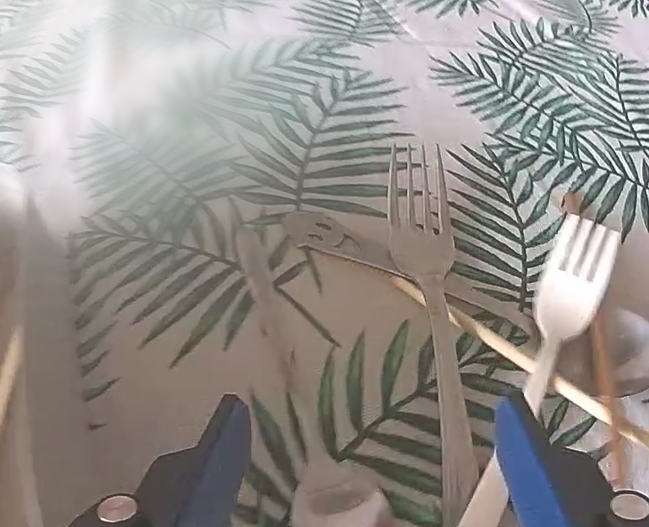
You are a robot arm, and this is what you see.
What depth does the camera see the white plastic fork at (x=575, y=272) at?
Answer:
171 mm.
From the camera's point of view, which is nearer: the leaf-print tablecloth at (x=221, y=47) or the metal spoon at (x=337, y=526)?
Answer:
The metal spoon.
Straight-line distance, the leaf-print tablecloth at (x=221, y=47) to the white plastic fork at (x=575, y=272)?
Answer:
250 mm.
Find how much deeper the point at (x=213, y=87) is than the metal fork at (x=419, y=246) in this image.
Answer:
65 mm.
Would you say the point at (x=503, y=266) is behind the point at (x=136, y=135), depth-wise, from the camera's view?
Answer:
No.
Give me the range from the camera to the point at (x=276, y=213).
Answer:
231 mm.
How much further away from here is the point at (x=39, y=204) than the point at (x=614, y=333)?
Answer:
40 mm.
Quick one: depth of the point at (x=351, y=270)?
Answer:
213 mm.
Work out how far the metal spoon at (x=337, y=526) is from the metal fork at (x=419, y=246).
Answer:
121 mm.
